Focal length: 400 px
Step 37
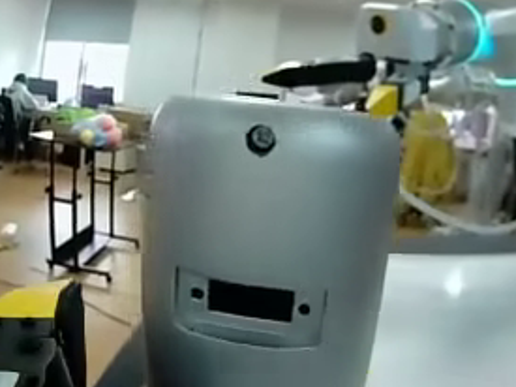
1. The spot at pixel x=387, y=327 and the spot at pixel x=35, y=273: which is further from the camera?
the spot at pixel x=35, y=273
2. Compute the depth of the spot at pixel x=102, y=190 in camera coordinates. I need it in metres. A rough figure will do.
about 3.6 meters
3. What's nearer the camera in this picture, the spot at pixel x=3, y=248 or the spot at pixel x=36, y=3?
the spot at pixel x=3, y=248
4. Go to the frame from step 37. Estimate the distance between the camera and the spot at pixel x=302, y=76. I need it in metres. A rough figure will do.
about 0.4 meters
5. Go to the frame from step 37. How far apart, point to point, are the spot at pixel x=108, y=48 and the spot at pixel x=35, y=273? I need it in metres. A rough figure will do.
about 3.6 meters
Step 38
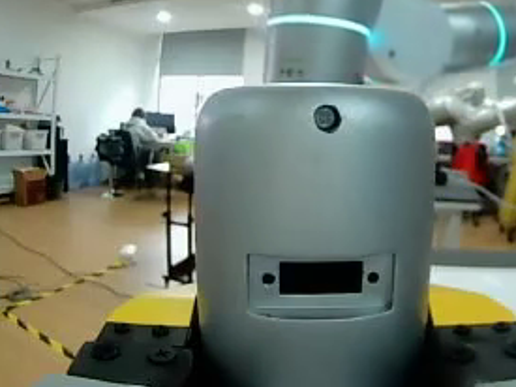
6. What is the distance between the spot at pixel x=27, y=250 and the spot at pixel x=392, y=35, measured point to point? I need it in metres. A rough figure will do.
about 3.0 meters
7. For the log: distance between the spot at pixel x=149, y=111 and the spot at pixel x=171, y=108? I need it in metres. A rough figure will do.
about 0.4 meters
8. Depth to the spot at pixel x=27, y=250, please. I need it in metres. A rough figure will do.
about 2.6 meters
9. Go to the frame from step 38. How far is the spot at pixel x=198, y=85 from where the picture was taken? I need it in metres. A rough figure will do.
about 5.5 meters
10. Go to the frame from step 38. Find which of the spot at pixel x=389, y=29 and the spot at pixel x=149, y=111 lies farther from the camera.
the spot at pixel x=149, y=111
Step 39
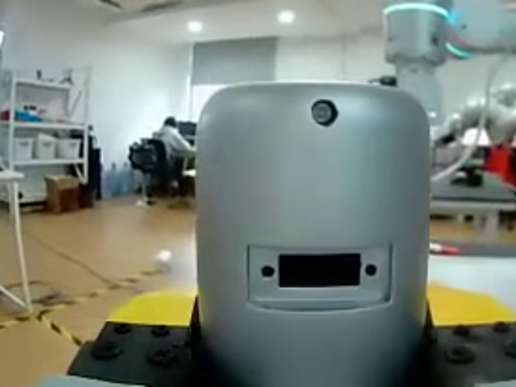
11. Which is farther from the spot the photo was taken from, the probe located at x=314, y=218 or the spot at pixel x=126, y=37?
the spot at pixel x=126, y=37
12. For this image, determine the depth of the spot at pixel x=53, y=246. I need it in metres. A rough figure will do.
about 3.0 meters
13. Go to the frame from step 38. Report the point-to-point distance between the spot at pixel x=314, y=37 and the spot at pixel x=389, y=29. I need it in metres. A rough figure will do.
about 0.1 meters
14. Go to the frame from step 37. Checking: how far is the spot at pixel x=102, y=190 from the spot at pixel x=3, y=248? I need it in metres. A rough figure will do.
about 1.5 meters
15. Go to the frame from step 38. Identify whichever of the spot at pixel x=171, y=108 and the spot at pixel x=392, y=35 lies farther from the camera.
the spot at pixel x=171, y=108
